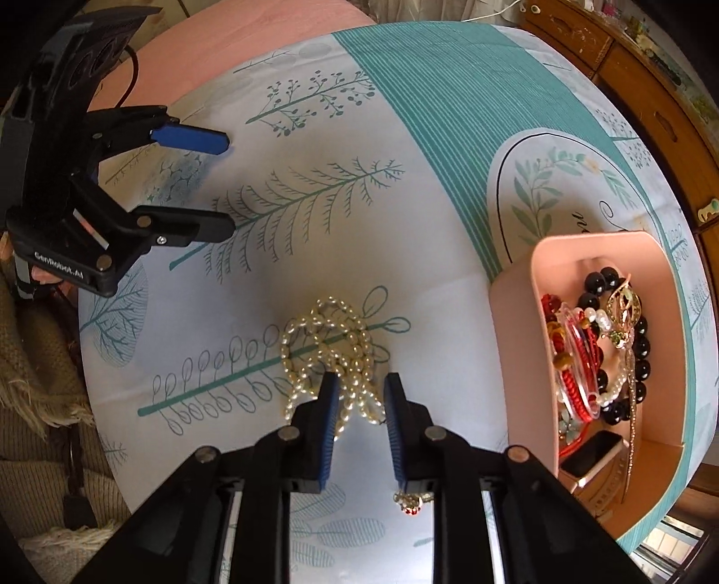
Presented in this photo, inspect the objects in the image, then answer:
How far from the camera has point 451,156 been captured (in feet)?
0.49

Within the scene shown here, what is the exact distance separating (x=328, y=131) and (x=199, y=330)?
0.505 ft

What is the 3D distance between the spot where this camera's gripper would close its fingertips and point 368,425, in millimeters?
21

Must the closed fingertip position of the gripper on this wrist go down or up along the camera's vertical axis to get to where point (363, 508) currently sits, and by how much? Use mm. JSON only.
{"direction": "down", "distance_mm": 71}

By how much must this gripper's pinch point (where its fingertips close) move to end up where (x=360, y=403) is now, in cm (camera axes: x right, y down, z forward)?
(-0.1, 1.0, 0.1)

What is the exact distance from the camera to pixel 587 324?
0.354 feet

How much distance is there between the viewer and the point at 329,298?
14.0 centimetres

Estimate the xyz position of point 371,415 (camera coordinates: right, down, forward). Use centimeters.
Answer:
(0.6, 5.2, 12.9)

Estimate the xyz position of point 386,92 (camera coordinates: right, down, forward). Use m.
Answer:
(0.020, -0.169, 0.163)

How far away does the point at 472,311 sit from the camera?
0.438 feet

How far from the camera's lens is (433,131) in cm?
15.4

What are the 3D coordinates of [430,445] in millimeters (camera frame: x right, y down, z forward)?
(21, 40, 73)

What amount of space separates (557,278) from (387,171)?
0.390 ft

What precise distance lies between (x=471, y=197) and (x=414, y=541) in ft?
0.67

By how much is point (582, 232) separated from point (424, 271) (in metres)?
0.12

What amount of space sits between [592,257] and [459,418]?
0.12 metres

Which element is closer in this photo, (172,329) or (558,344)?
(558,344)

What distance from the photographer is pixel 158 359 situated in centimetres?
14.3

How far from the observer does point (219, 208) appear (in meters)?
0.15

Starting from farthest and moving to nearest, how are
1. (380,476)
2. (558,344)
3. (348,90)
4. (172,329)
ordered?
(348,90), (172,329), (380,476), (558,344)

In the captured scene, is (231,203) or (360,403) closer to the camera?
(360,403)

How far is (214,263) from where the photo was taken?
149mm

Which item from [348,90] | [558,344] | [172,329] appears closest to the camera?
[558,344]

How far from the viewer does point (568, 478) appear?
0.10 m

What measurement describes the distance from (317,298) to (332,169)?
0.08m

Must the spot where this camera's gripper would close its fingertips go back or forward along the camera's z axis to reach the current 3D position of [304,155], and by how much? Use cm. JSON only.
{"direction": "forward", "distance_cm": 2.7}

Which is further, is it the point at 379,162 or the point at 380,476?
the point at 379,162
